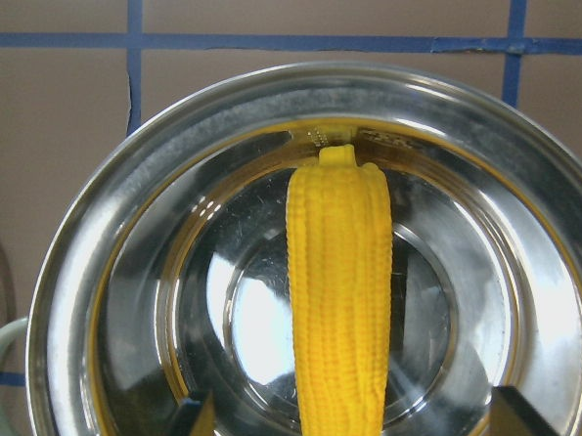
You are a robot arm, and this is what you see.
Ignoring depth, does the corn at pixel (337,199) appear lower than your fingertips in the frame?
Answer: No.
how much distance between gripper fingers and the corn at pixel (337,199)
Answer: Approximately 8.3 centimetres.
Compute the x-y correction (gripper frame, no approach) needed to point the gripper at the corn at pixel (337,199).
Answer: Left 0.2 centimetres and up 6.9 centimetres.
